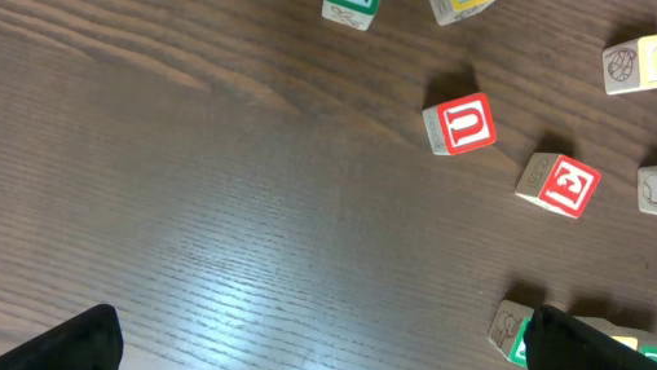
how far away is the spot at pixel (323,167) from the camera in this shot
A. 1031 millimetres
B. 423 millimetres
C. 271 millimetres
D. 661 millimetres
C.

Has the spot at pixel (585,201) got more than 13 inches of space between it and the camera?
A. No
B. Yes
A.

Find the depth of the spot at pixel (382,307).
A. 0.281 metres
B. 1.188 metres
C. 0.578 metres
A.

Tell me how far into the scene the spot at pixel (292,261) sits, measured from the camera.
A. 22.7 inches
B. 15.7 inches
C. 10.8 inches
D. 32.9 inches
C.

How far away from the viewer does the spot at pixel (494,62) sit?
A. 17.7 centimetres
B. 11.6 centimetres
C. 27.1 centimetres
C.

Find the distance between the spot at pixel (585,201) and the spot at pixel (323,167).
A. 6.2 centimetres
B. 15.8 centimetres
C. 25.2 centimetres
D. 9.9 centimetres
B.

